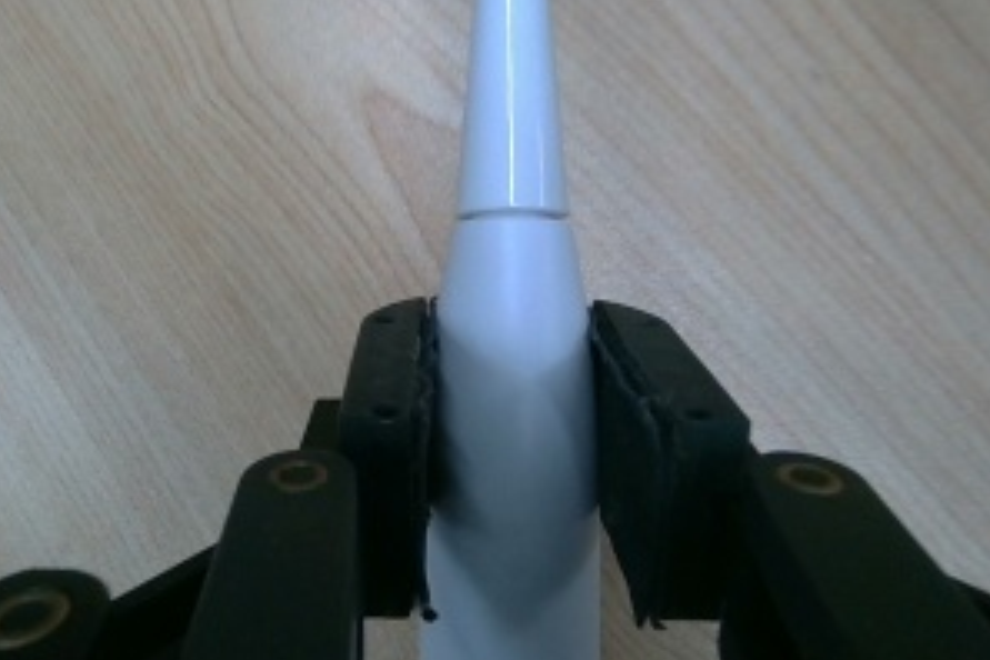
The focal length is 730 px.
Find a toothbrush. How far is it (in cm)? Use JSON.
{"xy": [511, 535], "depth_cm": 8.8}
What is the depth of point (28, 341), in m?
0.132
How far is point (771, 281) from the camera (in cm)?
11.9
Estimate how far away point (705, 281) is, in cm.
12.0
